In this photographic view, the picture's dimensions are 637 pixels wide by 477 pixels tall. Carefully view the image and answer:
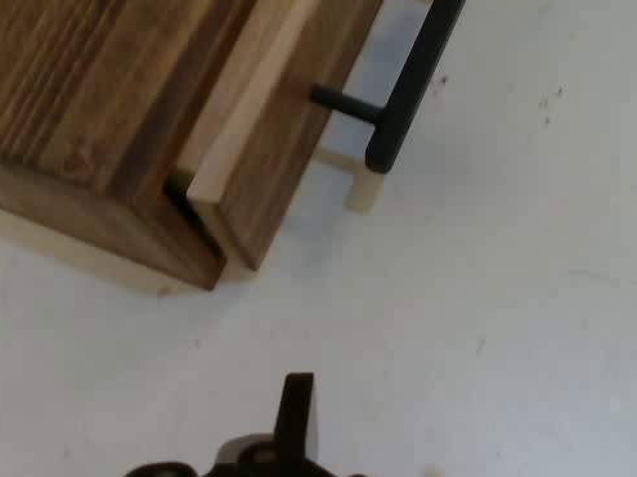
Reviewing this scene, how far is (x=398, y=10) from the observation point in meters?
0.515

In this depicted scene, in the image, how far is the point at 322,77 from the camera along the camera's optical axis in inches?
17.08

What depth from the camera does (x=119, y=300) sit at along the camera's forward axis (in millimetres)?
469

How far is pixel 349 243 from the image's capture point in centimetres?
46.5

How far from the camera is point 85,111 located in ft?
1.163

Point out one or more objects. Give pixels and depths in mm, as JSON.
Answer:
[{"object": "handle", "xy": [426, 58], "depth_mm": 418}]

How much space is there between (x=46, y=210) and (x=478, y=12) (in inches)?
11.53

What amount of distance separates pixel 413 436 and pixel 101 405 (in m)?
0.179

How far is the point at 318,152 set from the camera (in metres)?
0.487

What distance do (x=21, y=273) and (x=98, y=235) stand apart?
0.239 ft

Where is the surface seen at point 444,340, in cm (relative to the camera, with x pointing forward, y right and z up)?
(44.0, 7.2, -5.8)

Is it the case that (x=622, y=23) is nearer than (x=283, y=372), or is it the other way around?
(x=283, y=372)

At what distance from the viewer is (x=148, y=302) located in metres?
0.467

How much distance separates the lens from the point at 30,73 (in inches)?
14.35

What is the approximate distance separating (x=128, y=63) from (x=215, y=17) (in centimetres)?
4.5

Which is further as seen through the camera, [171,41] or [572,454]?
[572,454]

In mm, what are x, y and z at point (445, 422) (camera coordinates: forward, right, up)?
(425, 70, -101)

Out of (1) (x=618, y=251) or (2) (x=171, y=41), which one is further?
(1) (x=618, y=251)
